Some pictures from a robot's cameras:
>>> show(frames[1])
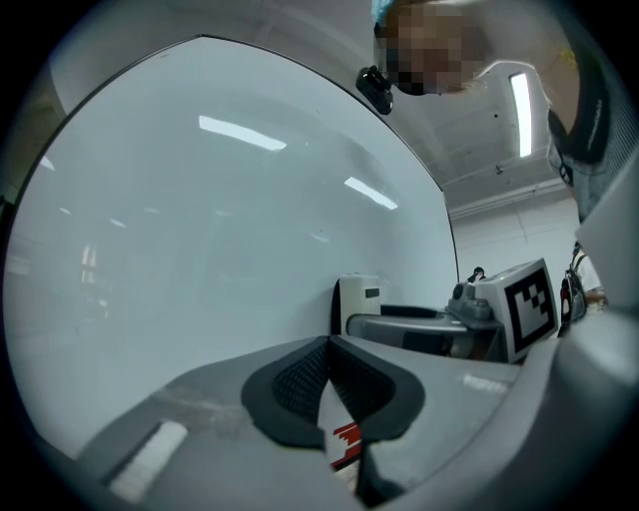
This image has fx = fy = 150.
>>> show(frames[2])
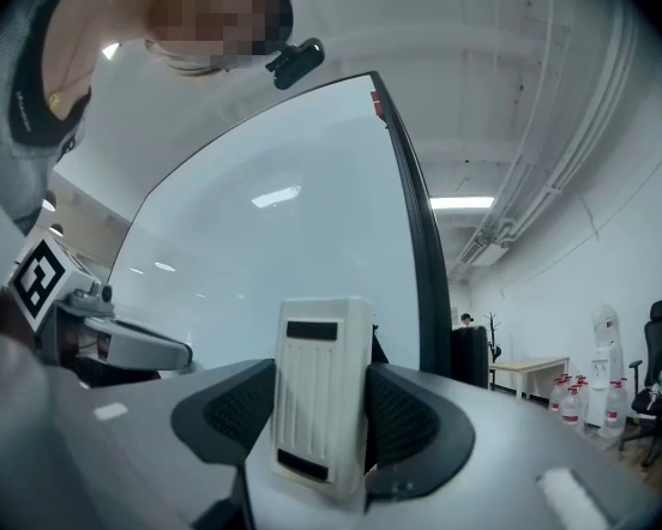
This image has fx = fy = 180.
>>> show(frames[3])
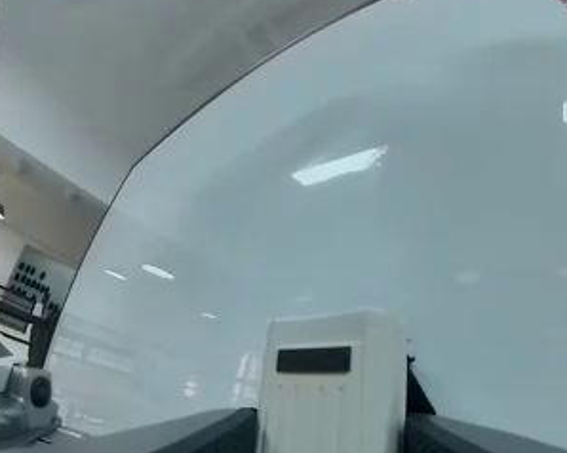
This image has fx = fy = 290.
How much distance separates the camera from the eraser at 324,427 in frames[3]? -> 7.9 centimetres
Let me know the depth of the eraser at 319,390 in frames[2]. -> 8.2 centimetres
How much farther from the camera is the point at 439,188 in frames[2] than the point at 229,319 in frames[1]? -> 217.5 centimetres
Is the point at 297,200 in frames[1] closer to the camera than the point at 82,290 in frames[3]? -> Yes
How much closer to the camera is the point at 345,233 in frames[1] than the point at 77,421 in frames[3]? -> 22.7 centimetres
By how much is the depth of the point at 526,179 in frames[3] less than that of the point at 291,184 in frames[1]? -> 3.7 centimetres
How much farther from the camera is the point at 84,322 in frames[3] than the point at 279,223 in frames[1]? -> 42.6 centimetres
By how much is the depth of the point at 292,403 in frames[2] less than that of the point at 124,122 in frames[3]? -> 284.0 centimetres
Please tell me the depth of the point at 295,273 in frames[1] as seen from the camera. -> 16.2 centimetres
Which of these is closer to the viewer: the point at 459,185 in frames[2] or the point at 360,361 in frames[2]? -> The point at 360,361 in frames[2]
